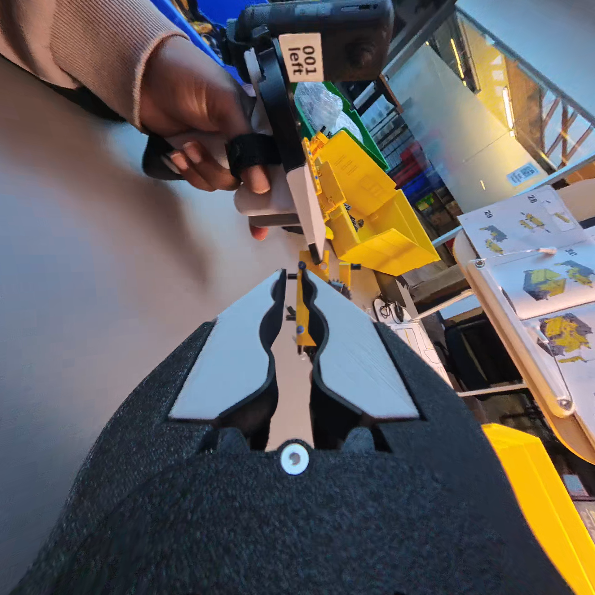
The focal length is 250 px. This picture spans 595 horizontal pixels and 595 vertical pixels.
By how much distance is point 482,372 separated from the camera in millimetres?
2024

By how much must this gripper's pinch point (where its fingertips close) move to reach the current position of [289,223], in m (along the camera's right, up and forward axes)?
(-0.007, 0.047, 0.056)

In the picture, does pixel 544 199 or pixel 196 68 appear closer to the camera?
pixel 196 68

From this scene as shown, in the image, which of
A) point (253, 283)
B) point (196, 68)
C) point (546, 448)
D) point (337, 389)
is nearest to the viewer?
point (337, 389)

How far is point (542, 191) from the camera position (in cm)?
36.9

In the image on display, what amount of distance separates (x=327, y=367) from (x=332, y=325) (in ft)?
0.07

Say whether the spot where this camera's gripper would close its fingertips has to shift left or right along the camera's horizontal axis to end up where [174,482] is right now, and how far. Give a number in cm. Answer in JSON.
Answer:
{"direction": "left", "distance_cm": 2.3}

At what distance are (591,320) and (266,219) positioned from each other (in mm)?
403

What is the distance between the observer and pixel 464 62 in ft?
13.55

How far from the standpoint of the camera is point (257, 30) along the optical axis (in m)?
0.17

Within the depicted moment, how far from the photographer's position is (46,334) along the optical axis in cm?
13.0

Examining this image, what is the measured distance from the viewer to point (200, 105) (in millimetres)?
170

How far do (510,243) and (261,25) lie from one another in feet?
1.32

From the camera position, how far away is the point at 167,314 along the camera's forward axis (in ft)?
0.59

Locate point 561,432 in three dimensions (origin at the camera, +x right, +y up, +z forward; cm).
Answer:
(30.5, -15.6, 28.9)

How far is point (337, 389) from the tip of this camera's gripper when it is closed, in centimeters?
9.2

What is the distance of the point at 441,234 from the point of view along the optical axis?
180.59 inches

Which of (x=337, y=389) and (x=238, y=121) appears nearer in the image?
(x=337, y=389)

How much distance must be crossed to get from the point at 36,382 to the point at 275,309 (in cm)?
12.3

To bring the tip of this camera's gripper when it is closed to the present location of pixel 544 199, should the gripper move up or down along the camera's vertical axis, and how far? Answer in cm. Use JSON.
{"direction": "up", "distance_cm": 12.9}

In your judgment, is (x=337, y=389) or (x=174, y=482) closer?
(x=174, y=482)

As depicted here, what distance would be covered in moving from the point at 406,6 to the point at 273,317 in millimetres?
7568

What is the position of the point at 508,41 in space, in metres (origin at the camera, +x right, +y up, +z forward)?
(3.053, 3.693, 3.608)

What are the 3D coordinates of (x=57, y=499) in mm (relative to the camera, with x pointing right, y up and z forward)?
(-105, -88, 109)

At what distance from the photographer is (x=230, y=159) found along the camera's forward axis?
17.0 centimetres

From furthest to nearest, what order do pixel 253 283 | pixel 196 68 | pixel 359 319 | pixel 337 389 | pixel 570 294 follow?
pixel 570 294
pixel 253 283
pixel 196 68
pixel 359 319
pixel 337 389

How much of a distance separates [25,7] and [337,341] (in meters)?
0.26
